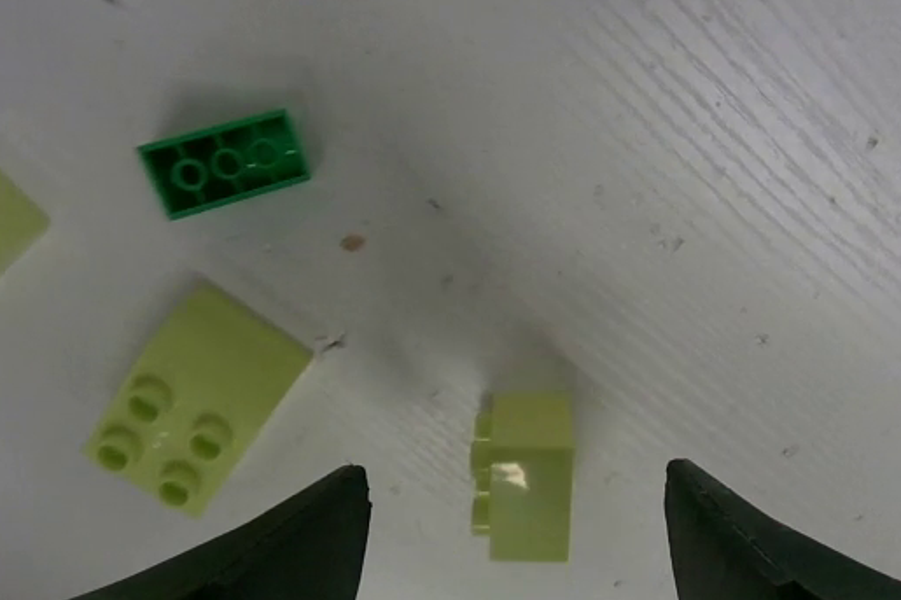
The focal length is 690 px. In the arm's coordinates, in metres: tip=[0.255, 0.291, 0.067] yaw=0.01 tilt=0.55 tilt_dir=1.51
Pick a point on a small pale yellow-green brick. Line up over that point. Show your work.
Small pale yellow-green brick: pixel (9, 221)
Where the gripper would land: (516, 460)
Offset right in the image ≈ -0.115 m
Offset up in the image ≈ 0.053 m
Image right, in the arm's axes = (cos(yaw), sin(yaw)) = (cos(0.01), sin(0.01)) = (1.000, 0.010)
Image up, in the arm's axes = (-sin(yaw), cos(yaw)) = (-0.010, 1.000)
Move = offset right × image right + offset up × image up = -0.115 × (1.000, 0.010) + 0.053 × (-0.010, 1.000) = (-0.116, 0.052) m
Goal = tip + move = (0.255, 0.291) + (-0.116, 0.052) = (0.139, 0.343) m
Length of the move = √((-0.116)² + 0.052²) = 0.127 m
Already lined up (within 0.02 m)? 0.127 ≥ 0.02, so no
